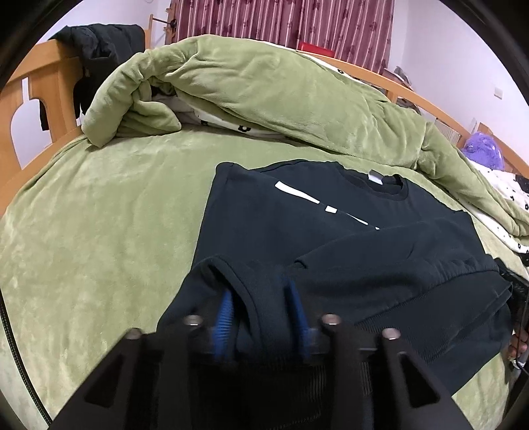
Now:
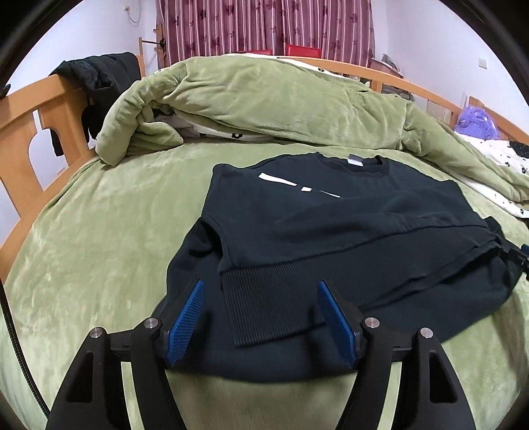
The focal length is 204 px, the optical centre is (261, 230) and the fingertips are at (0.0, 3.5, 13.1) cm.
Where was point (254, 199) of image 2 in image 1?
[268, 216]
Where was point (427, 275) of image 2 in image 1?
[458, 333]
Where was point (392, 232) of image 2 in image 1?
[434, 283]
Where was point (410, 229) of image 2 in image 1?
[447, 279]
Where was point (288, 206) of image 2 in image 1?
[313, 232]
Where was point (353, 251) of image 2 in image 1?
[399, 308]
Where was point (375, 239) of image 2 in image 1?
[420, 294]
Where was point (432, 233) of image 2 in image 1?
[463, 282]
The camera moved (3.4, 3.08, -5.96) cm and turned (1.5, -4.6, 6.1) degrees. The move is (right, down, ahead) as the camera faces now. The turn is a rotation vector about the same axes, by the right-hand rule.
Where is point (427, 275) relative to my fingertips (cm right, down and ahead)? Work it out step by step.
In image 1: (458, 333)
Lens distortion: too large to triangulate
Estimated depth ~ 13.8 cm
Right of the camera ~ 15.3 cm
Down from the camera ~ 4.1 cm
Offset = (right, down, depth) - fingertips = (15.3, 4.1, 13.8) - (0.0, 3.5, 13.1) = (15.3, 0.6, 0.7) cm
Between the fingers? no
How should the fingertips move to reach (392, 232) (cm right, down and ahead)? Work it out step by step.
In image 1: (434, 283)
Lens distortion: too large to triangulate
Estimated depth ~ 17.0 cm
Right of the camera ~ 12.9 cm
Down from the camera ~ 0.2 cm
Offset = (right, down, depth) - fingertips = (12.9, 0.2, 17.0) - (0.0, 3.5, 13.1) = (12.9, -3.3, 3.9) cm
Between the fingers? no
